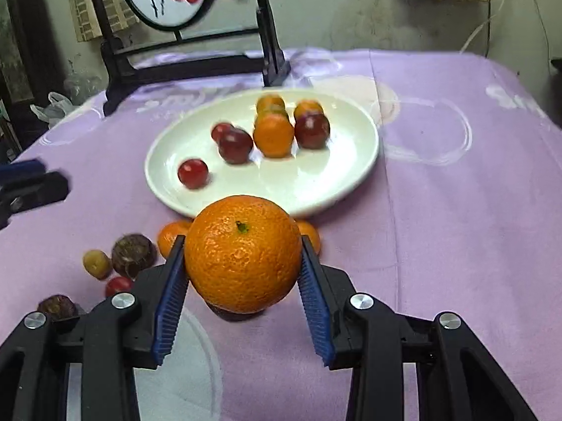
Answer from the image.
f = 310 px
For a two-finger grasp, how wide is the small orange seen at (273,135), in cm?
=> 4.4 centimeters.
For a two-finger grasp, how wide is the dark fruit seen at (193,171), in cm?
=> 3.2 centimeters.
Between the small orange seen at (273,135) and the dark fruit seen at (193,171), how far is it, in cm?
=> 9.2 centimeters.
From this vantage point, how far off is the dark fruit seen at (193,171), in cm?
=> 31.1 centimeters.
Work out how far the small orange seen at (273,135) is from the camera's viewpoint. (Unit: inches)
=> 12.8 inches.
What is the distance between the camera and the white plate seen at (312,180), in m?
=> 0.300 meters.
